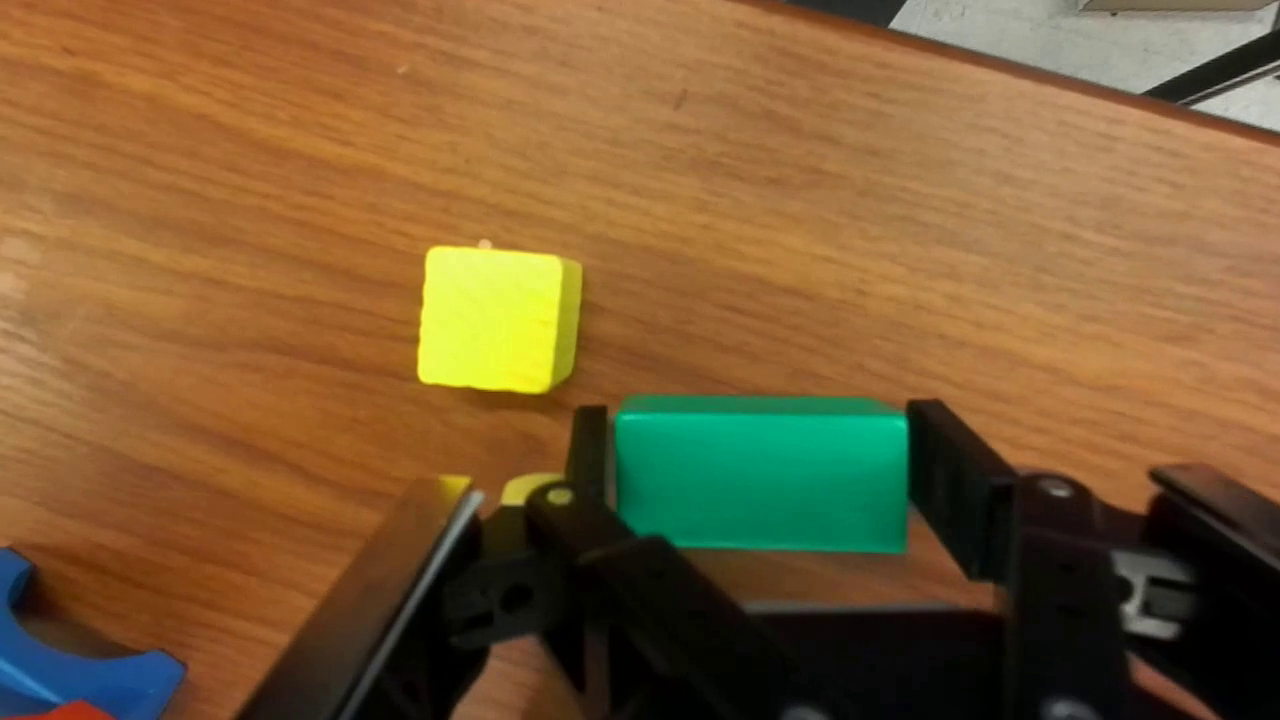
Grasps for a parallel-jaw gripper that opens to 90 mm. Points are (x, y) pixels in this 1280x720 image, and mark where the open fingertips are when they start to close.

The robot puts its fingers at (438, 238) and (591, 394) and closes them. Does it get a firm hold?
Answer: Yes

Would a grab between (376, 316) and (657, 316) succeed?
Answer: Yes

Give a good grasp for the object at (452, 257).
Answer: [[413, 305], [618, 331]]

